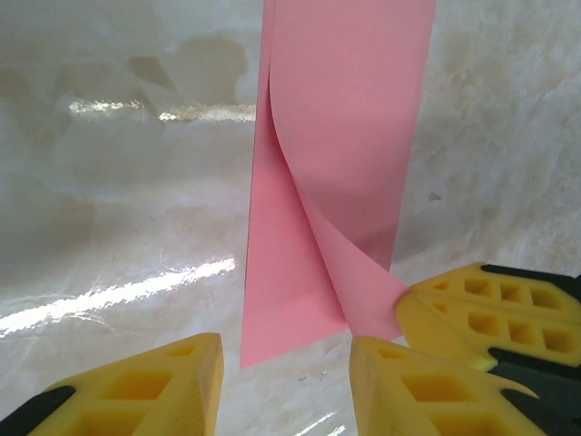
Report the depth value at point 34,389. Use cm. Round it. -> about 11 cm
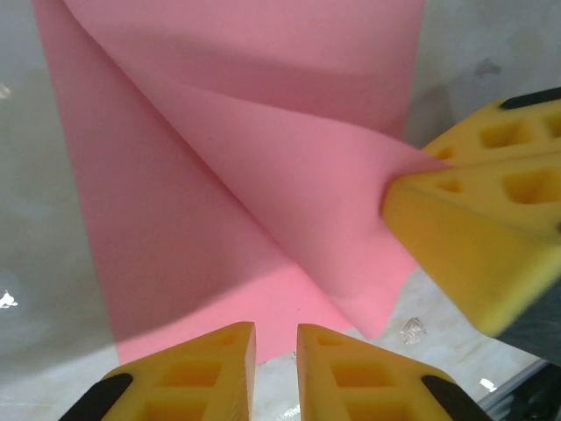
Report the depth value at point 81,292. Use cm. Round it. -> about 9 cm
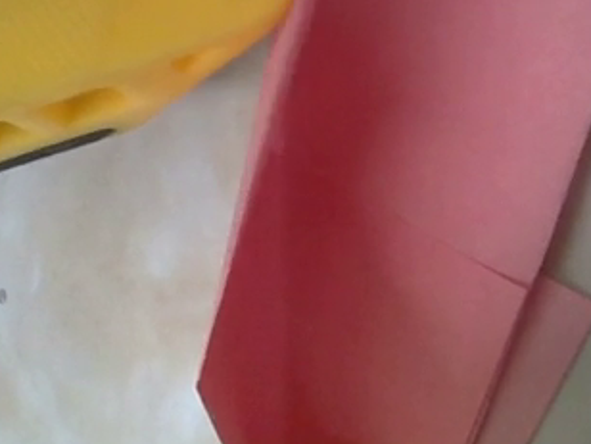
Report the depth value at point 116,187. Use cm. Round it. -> about 13 cm
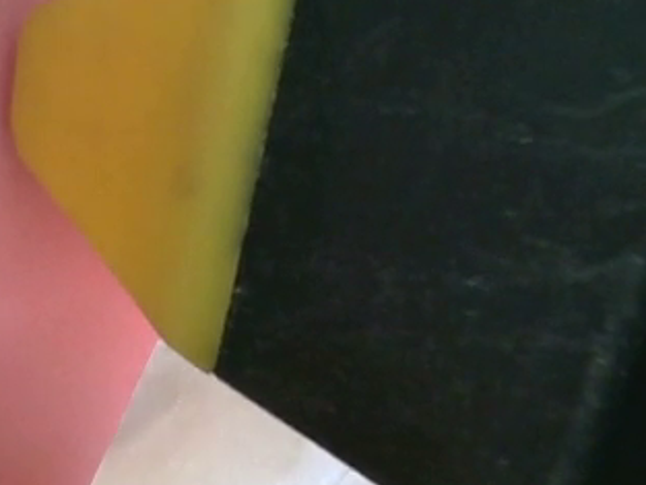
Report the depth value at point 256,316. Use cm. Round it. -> about 7 cm
